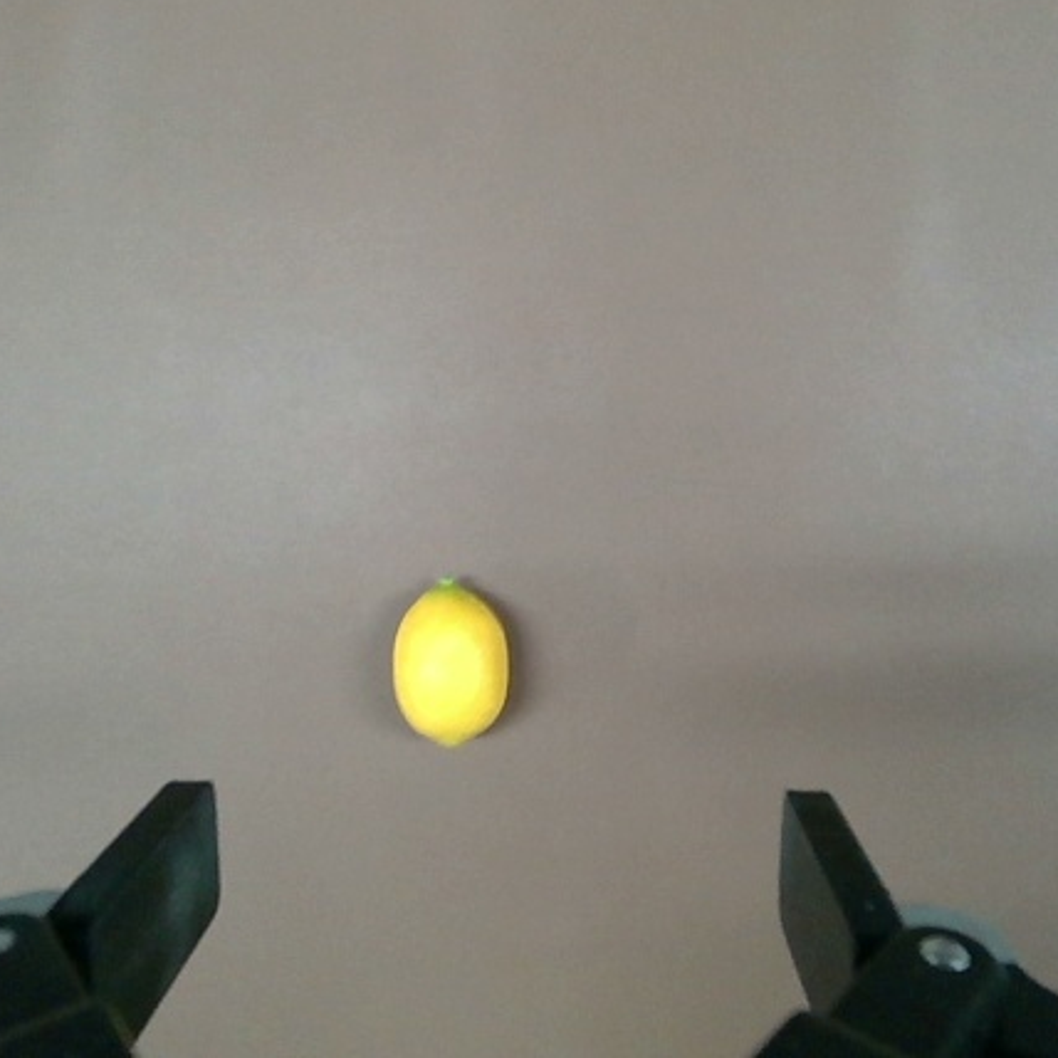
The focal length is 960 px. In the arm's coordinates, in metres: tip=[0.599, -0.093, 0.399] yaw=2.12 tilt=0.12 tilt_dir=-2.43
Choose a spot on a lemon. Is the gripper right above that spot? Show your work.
Lemon: pixel (451, 651)
Going straight down, the gripper lands at: (559, 608)
Offset right in the picture ≈ -0.055 m
Offset up in the picture ≈ -0.017 m
Picture right, in the arm's axes = (cos(yaw), sin(yaw)) = (cos(2.12), sin(2.12)) = (-0.522, 0.853)
Picture up, in the arm's axes = (-sin(yaw), cos(yaw)) = (-0.853, -0.522)
Move = offset right × picture right + offset up × picture up = -0.055 × (-0.522, 0.853) + (-0.017) × (-0.853, -0.522) = (0.043, -0.038) m
Target = tip + move = (0.599, -0.093) + (0.043, -0.038) = (0.642, -0.131) m
Distance to move = √(0.043² + (-0.038)²) = 0.057 m
Lined up (within 0.02 m)? 0.057 ≥ 0.02, so no
